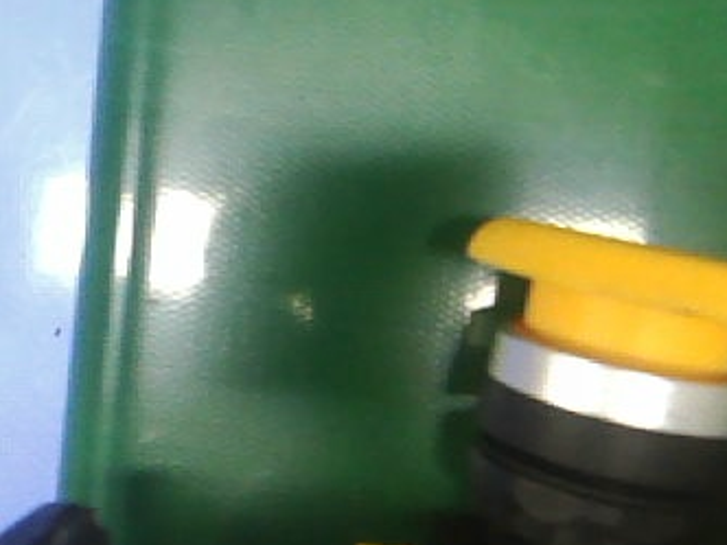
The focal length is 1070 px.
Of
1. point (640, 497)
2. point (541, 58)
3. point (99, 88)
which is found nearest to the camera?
point (640, 497)

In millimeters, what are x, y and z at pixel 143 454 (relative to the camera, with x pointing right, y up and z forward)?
(-29, -24, 145)

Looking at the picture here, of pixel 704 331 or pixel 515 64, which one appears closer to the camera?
pixel 704 331

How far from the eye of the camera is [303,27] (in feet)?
0.469

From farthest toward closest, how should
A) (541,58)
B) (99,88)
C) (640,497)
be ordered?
(99,88) → (541,58) → (640,497)

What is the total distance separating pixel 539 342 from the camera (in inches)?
4.62

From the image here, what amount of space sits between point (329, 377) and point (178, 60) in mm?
46

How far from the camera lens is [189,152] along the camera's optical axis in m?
0.145

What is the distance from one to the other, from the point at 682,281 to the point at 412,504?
50 mm

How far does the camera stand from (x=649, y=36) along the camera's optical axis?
14.1 centimetres

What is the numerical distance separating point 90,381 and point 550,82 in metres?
0.074

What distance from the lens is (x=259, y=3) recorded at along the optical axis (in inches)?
5.63

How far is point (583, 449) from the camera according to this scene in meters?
0.110

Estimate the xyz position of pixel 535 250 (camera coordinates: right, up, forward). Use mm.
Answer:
(19, 2, 121)

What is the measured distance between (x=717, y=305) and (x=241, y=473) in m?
0.067

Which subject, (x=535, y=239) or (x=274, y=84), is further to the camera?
(x=274, y=84)

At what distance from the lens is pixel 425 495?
0.469 feet

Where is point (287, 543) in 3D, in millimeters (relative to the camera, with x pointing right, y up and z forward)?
(-10, -37, 144)

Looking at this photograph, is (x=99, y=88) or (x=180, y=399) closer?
(x=180, y=399)

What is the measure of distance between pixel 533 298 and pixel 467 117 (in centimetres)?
3.0

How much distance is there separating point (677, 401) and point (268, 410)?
0.058 metres

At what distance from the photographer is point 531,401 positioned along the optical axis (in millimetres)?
114

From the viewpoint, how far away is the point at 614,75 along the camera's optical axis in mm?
141
